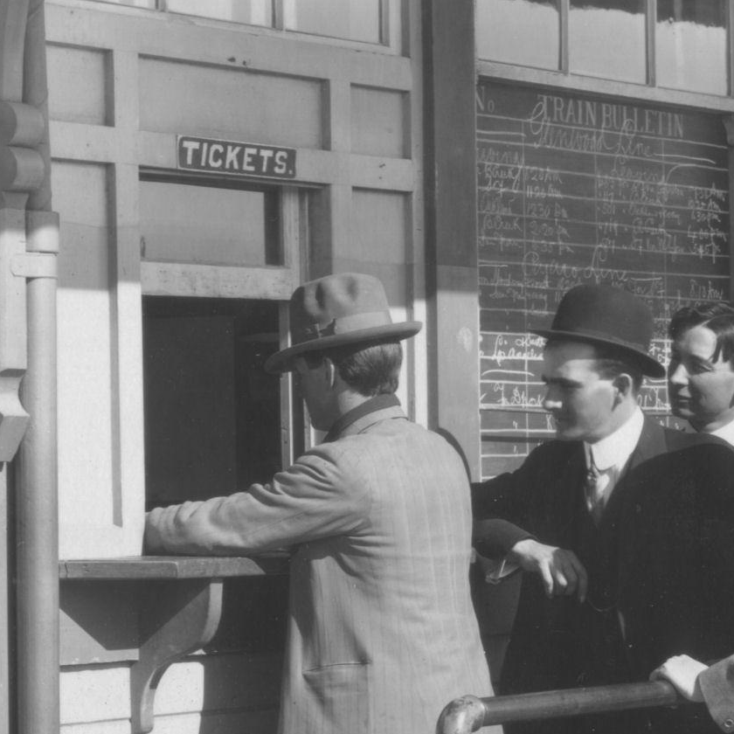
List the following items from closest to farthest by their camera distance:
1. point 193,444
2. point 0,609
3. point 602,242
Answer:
point 0,609, point 193,444, point 602,242

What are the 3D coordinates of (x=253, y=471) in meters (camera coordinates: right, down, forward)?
(-0.30, 0.28, 6.30)

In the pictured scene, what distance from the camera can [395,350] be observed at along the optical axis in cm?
514

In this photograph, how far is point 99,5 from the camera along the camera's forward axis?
19.3 ft

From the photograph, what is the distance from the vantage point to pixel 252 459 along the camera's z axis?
6292 millimetres

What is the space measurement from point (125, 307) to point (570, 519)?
47.7 inches

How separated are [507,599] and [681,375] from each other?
2.35ft

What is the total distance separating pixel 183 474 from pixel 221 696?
91 centimetres

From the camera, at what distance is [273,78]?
626 cm

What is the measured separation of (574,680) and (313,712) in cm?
85

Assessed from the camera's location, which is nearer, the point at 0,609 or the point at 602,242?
the point at 0,609

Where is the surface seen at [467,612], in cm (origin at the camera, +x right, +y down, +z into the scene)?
(22, 53, 507)

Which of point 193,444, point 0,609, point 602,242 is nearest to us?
point 0,609

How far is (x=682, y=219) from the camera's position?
7539 millimetres

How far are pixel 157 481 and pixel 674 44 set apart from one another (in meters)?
2.54

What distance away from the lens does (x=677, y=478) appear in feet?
17.8

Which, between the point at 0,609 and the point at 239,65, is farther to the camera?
the point at 239,65

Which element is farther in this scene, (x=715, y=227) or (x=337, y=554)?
(x=715, y=227)

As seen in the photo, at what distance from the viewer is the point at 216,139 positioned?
6090mm

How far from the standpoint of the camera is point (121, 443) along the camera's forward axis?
5825mm

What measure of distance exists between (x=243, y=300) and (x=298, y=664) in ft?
4.86

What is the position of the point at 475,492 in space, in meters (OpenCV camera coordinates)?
(0.27, 0.31, 5.84)

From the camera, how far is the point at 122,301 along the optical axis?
19.1ft
